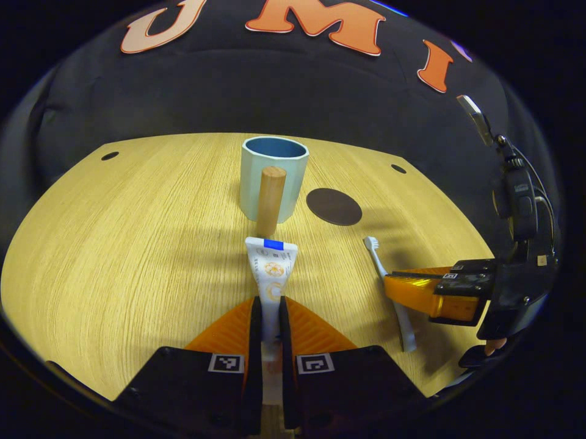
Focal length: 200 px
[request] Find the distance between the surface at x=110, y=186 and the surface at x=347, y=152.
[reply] about 0.619 meters
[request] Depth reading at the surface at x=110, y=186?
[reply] about 0.258 meters
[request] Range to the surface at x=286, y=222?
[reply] about 0.273 meters
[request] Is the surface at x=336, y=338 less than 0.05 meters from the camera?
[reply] no
